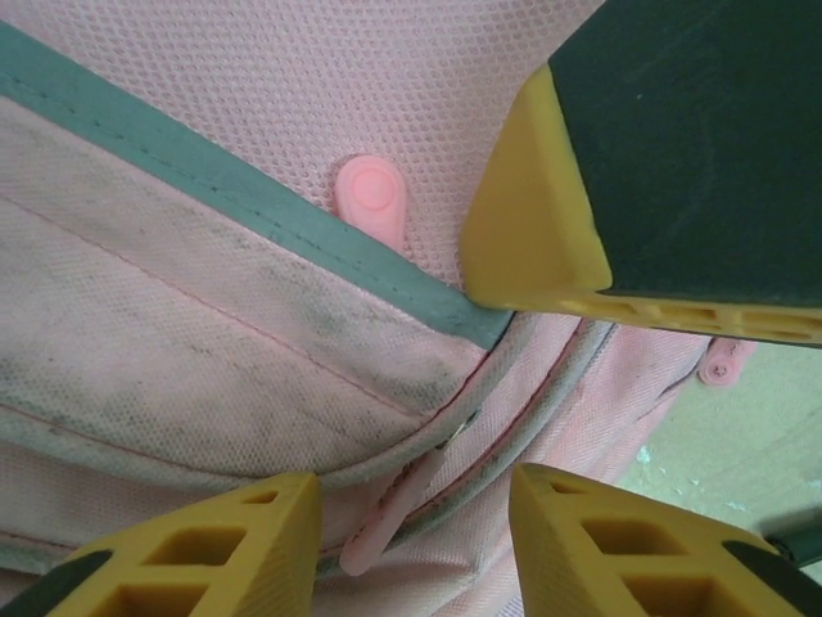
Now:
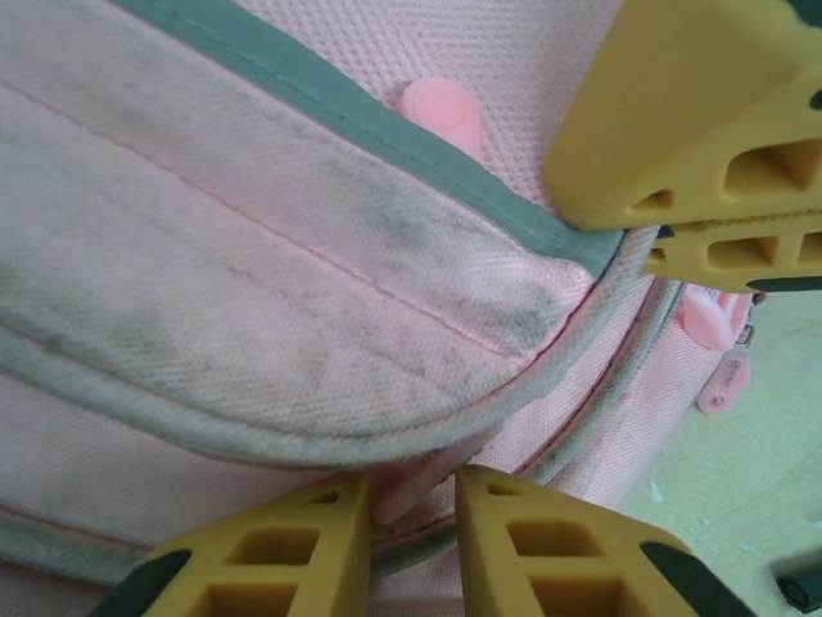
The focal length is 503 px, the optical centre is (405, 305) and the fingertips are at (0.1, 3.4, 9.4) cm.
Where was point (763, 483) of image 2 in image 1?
[760, 442]
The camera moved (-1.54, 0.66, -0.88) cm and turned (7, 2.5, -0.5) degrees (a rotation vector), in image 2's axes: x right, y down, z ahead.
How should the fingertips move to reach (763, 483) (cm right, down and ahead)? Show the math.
Same point in image 1: (760, 442)
Lens distortion: small
With the camera's turn undone = (760, 442) rotated by (-7, -2.5, 0.5) degrees = (740, 508)
Parallax in y = 508 - 483 = 25 px
Pixels from centre = 508 - 305 = 203 px
Depth = (focal length · move down - pixels from centre · move ahead) / parallax = (503 · 0.66 - 203 · (-0.88)) / 25 = (331.98 - (-178.64)) / 25 = 510.62 / 25 = 20.4 cm
Right of the camera ≈ 14.7 cm
Down from the camera ≈ 7.4 cm
From the fingertips = (right, down, depth) - fingertips = (14.7, 7.4, 20.4) - (0.1, 3.4, 9.4) = (14.6, 4.0, 11.0) cm
Between the fingers? no
